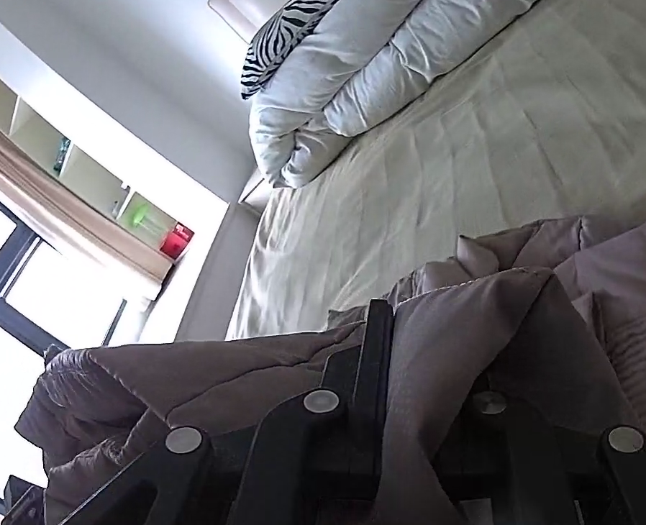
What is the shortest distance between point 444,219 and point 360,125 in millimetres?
442

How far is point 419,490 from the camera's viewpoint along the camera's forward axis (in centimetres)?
7.3

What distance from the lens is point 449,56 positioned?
0.752 metres

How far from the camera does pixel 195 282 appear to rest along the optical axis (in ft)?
5.908

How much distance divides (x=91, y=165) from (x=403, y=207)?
2218 mm

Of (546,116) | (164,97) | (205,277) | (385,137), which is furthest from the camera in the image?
(164,97)

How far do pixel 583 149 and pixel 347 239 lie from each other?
44.4 cm

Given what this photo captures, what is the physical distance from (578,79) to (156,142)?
1.953m

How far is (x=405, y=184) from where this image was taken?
2.336 ft

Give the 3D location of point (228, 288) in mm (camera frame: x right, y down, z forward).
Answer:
(-405, 114, 1867)

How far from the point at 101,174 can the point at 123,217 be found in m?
0.280

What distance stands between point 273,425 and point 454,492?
36mm

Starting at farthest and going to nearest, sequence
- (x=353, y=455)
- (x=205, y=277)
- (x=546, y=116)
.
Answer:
(x=205, y=277)
(x=546, y=116)
(x=353, y=455)

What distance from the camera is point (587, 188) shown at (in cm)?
38.9

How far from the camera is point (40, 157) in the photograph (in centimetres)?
220.5

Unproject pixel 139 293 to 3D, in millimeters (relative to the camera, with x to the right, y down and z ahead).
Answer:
(-1090, 208, 2468)

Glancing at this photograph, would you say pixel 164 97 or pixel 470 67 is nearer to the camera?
pixel 470 67

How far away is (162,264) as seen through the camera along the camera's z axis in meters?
2.513

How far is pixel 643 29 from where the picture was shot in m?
0.398

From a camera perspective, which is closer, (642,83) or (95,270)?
(642,83)

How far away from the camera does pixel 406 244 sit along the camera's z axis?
61.9 centimetres

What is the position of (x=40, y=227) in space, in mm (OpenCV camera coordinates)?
(-1669, -135, 2216)

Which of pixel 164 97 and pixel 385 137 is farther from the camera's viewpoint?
pixel 164 97
